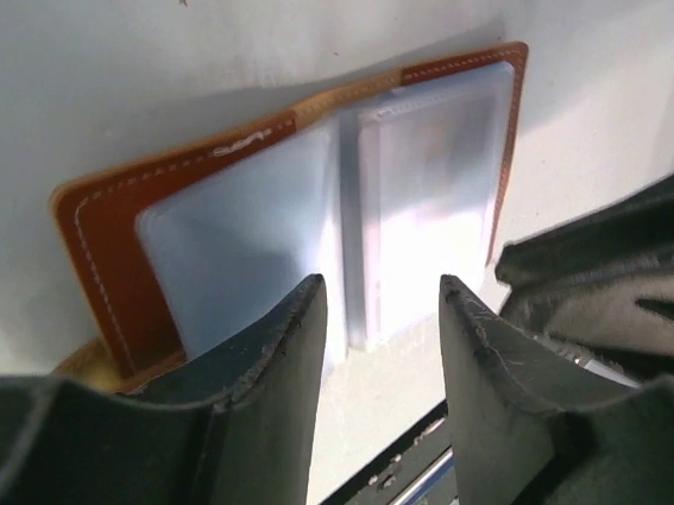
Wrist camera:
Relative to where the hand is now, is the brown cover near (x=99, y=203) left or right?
Left.
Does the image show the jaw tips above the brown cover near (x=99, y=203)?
No.
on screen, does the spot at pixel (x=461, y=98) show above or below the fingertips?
Above.
